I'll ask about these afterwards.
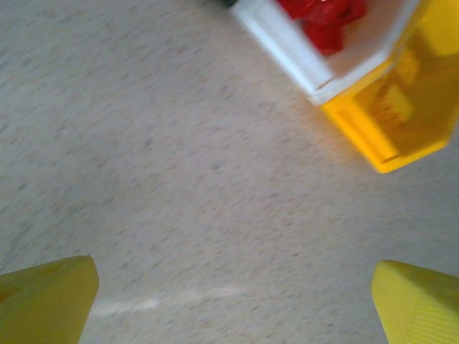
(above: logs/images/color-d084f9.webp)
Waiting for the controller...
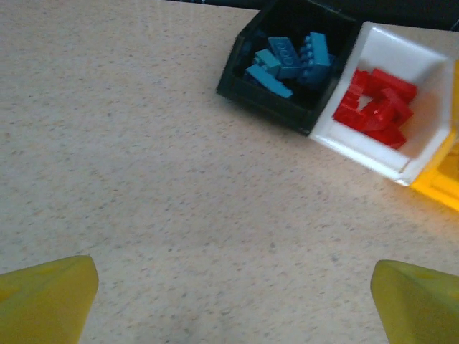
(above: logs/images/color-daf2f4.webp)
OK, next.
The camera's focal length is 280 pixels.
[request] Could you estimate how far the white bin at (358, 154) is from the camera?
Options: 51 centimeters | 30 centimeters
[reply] 30 centimeters
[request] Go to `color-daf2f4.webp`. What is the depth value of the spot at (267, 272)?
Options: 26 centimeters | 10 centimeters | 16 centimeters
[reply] 26 centimeters
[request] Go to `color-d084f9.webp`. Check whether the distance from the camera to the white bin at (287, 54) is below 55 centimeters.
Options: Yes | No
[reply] Yes
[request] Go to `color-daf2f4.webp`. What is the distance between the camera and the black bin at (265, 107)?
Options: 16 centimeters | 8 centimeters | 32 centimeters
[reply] 32 centimeters
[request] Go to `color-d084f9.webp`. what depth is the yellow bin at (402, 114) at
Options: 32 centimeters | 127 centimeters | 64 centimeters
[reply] 32 centimeters
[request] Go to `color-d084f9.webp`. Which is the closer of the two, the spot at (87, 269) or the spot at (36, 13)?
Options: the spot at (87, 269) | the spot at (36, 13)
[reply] the spot at (87, 269)
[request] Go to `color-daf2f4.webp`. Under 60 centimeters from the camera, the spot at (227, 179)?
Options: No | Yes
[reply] Yes
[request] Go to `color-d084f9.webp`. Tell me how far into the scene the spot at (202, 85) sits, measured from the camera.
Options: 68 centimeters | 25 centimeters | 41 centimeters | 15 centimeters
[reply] 25 centimeters
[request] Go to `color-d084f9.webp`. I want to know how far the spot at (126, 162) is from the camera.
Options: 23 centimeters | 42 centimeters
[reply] 23 centimeters
